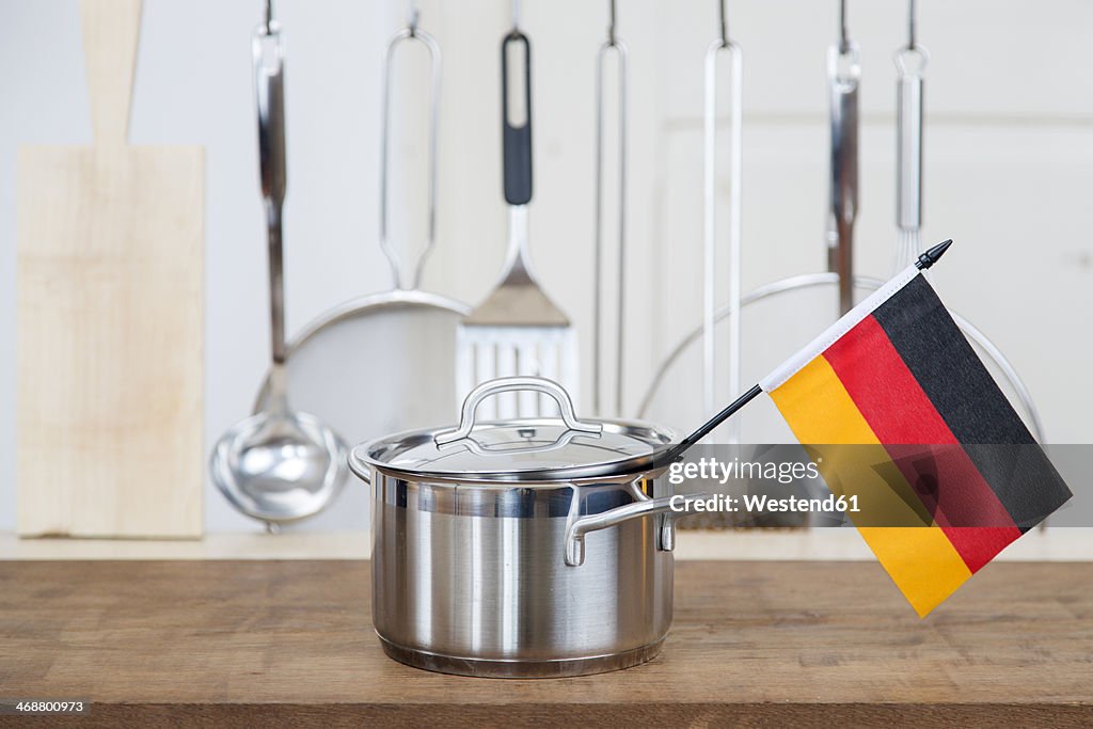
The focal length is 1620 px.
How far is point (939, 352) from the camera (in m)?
0.80
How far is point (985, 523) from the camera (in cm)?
79.9
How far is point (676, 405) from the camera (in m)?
1.23
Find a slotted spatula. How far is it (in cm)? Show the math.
Location: (518, 295)
Edge pixels: (515, 27), (515, 416)
Size in the image = 416 − 27 = 389 px
Actual size ≈ 25.7 cm
Distance = focal length × actual size ÷ size in the image = 1620 × 25.7 ÷ 389 = 107.0 cm
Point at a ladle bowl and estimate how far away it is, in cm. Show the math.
Location: (280, 465)
Edge pixels: (209, 466), (347, 465)
Size in the image = √((347 − 209)² + (466 − 465)²) = 138 px
Actual size ≈ 9.1 cm
Distance = focal length × actual size ÷ size in the image = 1620 × 9.1 ÷ 138 = 106.8 cm
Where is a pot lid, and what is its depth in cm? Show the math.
Location: (516, 443)
Edge pixels: (354, 452), (671, 437)
Size in the image = √((671 − 354)² + (452 − 437)²) = 317 px
Actual size ≈ 15.6 cm
Distance = focal length × actual size ÷ size in the image = 1620 × 15.6 ÷ 317 = 79.7 cm
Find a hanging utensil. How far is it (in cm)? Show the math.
Location: (279, 437)
Edge pixels: (266, 12), (283, 519)
Size in the image = √((283 − 266)² + (519 − 12)²) = 507 px
Actual size ≈ 33.3 cm
Distance = focal length × actual size ÷ size in the image = 1620 × 33.3 ÷ 507 = 106.4 cm
